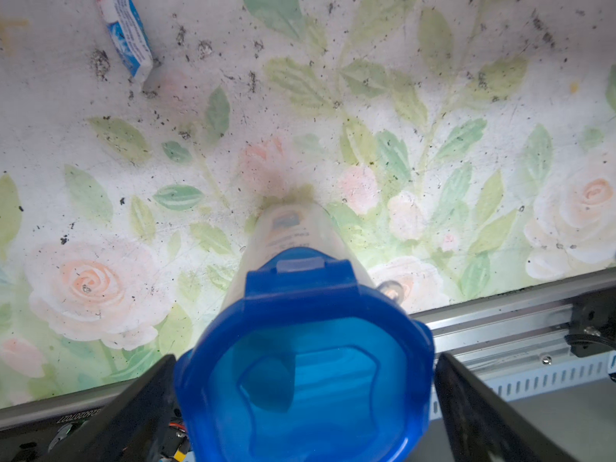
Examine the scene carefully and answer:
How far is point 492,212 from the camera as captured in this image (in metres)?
0.233

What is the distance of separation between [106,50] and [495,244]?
0.345 m

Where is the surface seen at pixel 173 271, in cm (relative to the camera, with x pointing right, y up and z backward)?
(-11.5, -3.2, -22.3)

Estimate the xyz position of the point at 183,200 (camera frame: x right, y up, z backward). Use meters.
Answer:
(-0.099, 0.023, -0.206)

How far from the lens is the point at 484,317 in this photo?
0.879ft

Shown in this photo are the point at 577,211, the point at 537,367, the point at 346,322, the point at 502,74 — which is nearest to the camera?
the point at 346,322

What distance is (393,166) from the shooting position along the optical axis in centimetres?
21.2

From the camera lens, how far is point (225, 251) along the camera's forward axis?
0.222 m

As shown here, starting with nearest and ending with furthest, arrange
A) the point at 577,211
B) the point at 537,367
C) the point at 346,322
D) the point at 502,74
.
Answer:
the point at 346,322 < the point at 502,74 < the point at 577,211 < the point at 537,367

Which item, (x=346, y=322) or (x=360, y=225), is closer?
(x=346, y=322)

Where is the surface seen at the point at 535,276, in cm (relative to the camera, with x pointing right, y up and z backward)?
(22.9, -4.3, -26.0)

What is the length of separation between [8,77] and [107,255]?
0.128 m

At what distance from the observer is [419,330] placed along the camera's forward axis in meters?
0.084

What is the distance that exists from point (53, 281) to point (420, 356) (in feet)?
0.920

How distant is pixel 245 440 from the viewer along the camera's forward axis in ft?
0.284

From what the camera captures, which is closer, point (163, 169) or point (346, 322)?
point (346, 322)

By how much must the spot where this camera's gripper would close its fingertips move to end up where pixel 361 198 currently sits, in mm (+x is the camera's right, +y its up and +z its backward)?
(44, 74, -122)

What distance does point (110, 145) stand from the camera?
0.189 m

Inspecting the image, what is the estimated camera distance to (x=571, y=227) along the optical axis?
0.246 metres

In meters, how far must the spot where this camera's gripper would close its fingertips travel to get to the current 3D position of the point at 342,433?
0.021

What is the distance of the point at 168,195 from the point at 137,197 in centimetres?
2.3

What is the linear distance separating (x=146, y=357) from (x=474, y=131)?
34.5 centimetres

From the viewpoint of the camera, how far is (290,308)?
76 millimetres

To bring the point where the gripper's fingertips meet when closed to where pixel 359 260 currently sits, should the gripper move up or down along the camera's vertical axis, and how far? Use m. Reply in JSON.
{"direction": "up", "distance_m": 0.024}

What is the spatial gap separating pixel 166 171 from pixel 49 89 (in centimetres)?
8.7

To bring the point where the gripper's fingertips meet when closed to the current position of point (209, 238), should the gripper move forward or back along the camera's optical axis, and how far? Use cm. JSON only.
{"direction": "forward", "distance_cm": 12.1}
